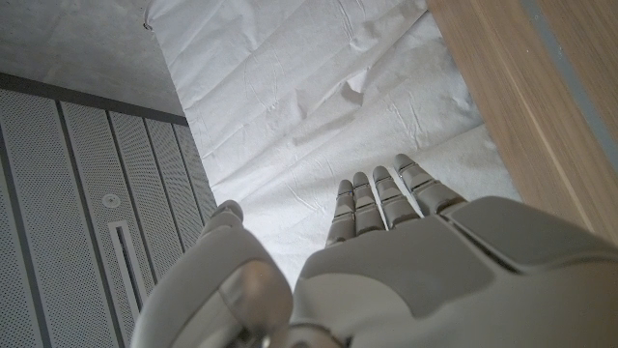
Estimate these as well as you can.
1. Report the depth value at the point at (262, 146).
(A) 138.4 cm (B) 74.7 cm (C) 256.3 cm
B
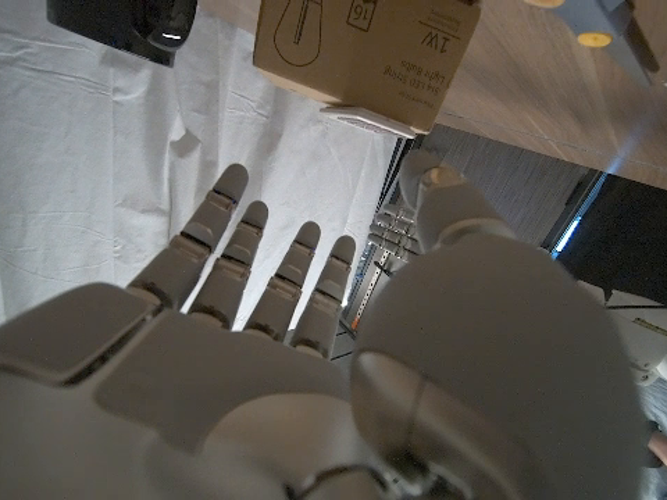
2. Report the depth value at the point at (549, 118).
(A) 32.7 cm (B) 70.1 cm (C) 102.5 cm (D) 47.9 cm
D
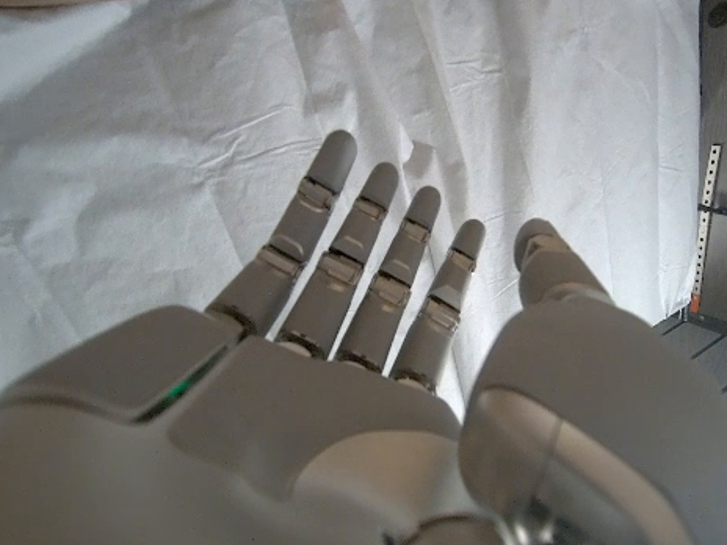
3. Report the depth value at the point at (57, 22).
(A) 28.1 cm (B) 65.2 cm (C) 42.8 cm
C
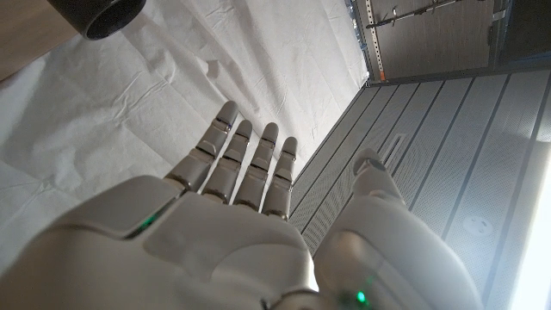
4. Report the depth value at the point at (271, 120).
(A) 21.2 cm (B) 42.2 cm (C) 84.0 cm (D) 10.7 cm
C
